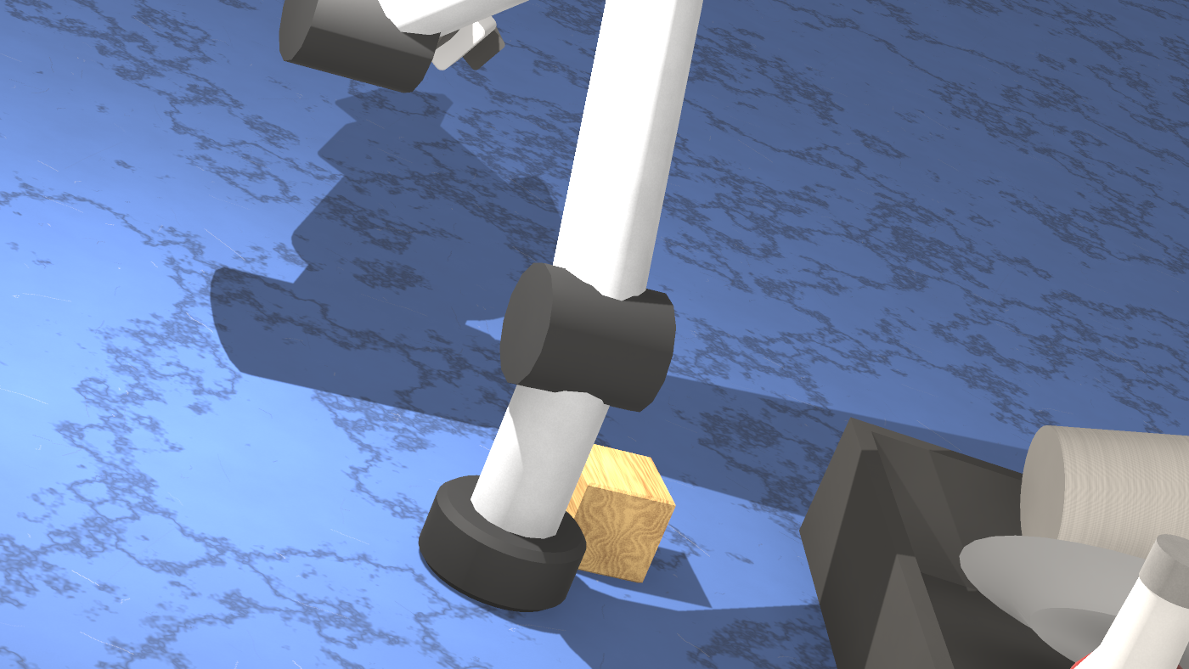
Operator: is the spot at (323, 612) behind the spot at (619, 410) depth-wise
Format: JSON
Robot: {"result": false}
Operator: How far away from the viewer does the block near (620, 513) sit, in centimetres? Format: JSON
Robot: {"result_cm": 151}
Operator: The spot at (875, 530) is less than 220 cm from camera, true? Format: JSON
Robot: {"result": true}
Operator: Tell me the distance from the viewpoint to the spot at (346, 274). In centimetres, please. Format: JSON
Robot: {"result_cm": 177}
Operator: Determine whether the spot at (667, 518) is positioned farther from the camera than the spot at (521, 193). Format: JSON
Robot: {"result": false}
